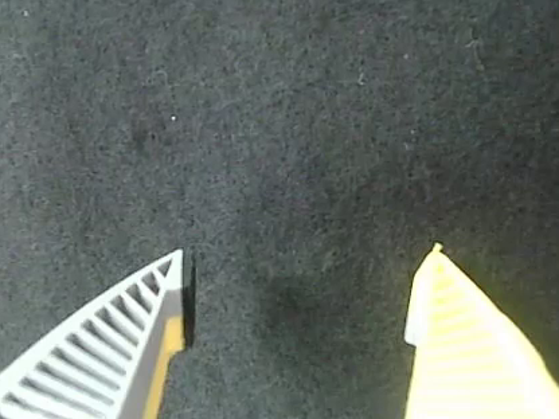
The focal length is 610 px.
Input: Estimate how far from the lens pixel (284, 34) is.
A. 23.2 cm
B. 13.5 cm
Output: B.
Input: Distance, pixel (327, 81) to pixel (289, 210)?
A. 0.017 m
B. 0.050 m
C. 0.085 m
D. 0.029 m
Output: D.
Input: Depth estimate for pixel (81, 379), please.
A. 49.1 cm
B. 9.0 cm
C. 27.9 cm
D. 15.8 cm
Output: B.
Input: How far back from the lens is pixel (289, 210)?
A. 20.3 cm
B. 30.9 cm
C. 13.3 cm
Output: C.
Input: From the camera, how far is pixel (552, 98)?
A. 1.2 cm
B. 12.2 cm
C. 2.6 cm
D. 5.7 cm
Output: B.
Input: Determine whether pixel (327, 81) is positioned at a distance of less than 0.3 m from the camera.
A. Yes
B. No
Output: A.
